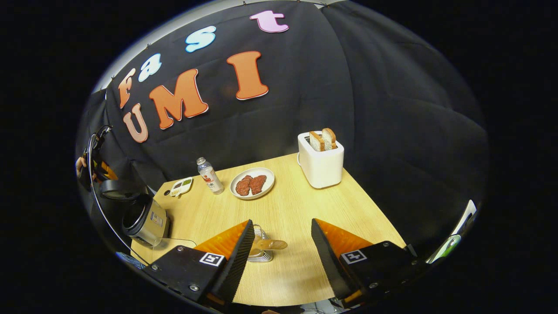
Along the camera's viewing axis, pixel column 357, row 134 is 72cm out.
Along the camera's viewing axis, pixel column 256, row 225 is 29cm out.
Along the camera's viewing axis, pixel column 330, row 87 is 61cm out.
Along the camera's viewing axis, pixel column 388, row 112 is 48cm out.
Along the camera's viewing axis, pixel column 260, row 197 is 51cm out.
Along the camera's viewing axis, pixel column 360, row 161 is 76cm out.
